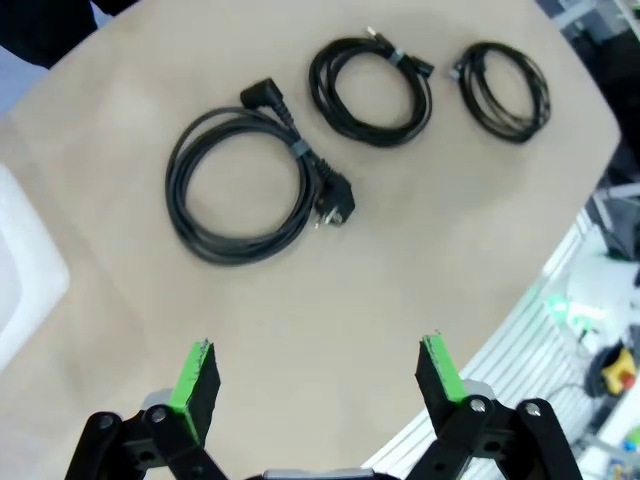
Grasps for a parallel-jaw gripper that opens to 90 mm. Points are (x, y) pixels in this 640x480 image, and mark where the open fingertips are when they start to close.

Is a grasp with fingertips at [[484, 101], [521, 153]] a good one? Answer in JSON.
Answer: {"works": false, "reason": "finger_hits_object"}

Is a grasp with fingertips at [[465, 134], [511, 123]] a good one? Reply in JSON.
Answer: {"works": false, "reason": "finger_hits_object"}

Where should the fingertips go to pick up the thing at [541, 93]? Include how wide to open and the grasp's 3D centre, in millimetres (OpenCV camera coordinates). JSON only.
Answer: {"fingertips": [[512, 110], [533, 143]], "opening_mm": 54, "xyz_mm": [281, -164, 427]}

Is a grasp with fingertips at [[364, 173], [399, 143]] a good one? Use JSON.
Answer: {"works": false, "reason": "finger_hits_object"}

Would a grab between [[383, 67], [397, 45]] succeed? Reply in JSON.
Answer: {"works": true}

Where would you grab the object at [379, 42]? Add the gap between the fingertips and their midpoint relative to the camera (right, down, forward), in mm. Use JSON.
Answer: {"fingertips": [[314, 47], [350, 73]], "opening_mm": 51, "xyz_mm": [14, -210, 373]}

